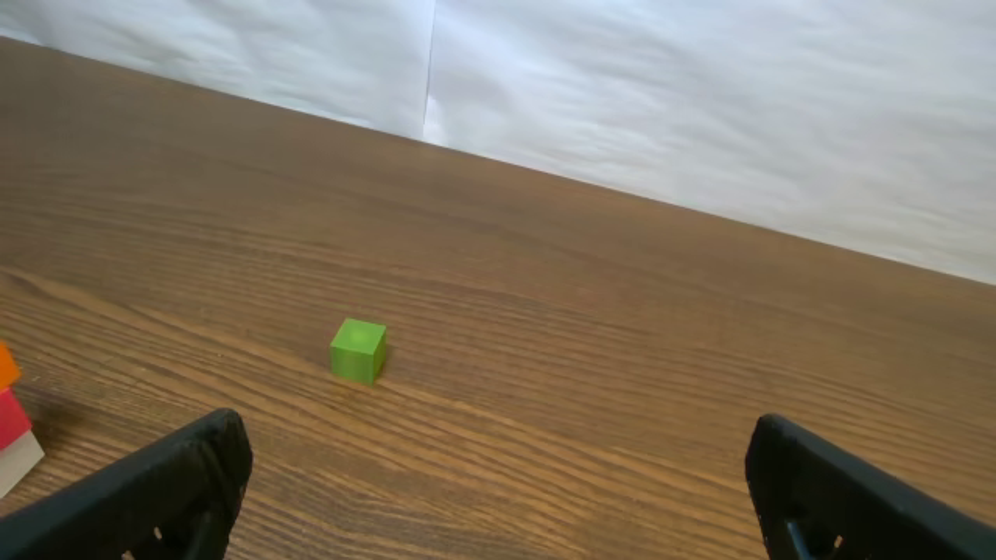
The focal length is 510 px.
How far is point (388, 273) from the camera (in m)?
0.408
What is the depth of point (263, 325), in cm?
33.8
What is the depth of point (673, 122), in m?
0.564
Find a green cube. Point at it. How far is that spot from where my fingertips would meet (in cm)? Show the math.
Where the fingertips would meet: pixel (497, 441), depth ~ 9.9 cm
Green cube: pixel (361, 336), depth ~ 31.5 cm
Ahead = object depth - fingertip depth = 31.5 - 9.9 = 21.6 cm
Right of the fingertips ~ -8.3 cm
Down from the fingertips ~ 0.1 cm
Total distance = sqrt(ahead**2 + right**2 + down**2) = sqrt(21.6**2 + (-8.3)**2 + 0.1**2) = 23.1 cm
